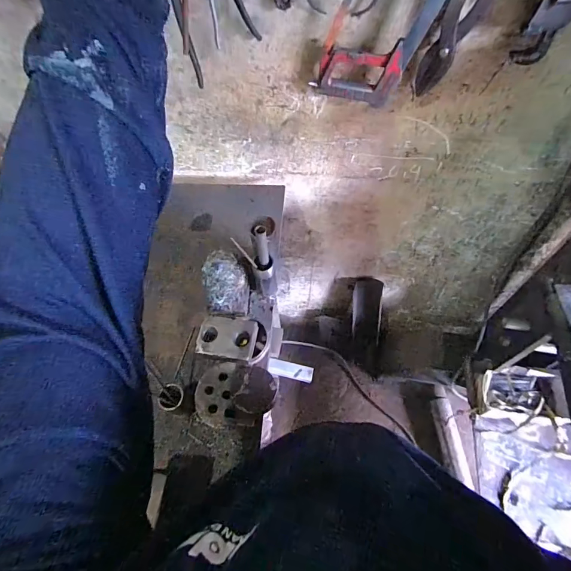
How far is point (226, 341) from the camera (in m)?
0.64
